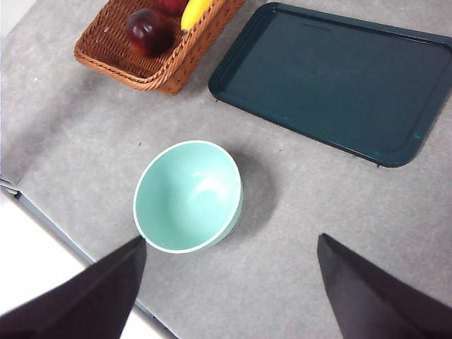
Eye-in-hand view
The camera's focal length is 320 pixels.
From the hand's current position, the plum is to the left.
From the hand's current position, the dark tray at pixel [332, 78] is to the right.
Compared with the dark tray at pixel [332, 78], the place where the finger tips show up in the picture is lower.
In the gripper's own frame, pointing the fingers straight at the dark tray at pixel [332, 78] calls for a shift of 0.118 m right and 0.035 m up.
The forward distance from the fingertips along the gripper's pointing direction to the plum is 0.376 m.
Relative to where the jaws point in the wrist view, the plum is 0.088 m up.
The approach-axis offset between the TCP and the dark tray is 0.283 m.
